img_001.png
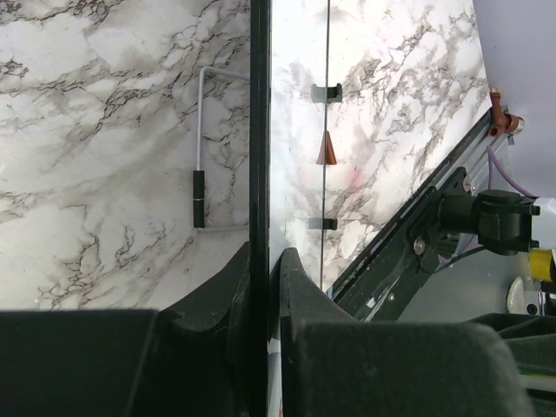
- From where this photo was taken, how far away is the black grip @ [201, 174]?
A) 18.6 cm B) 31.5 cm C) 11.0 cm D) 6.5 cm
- B
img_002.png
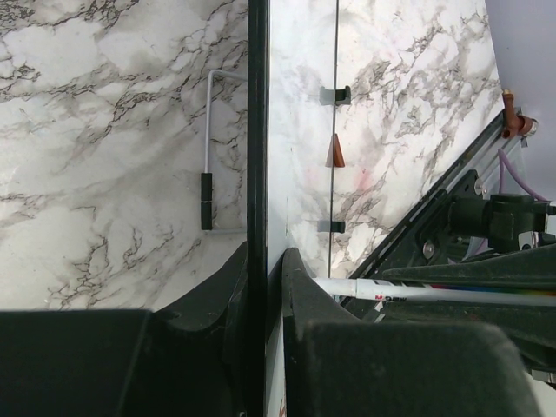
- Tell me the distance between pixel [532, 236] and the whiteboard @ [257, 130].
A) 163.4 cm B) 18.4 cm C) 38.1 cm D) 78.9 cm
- B
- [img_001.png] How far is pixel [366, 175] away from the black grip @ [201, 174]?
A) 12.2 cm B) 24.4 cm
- B
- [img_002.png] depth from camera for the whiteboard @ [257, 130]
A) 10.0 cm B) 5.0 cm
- A
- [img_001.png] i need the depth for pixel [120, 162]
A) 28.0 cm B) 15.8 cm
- A
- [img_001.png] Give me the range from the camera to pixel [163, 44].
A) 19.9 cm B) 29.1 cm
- B
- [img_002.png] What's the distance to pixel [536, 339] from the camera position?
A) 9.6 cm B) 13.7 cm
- B
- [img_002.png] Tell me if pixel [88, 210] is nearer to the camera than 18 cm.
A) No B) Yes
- A
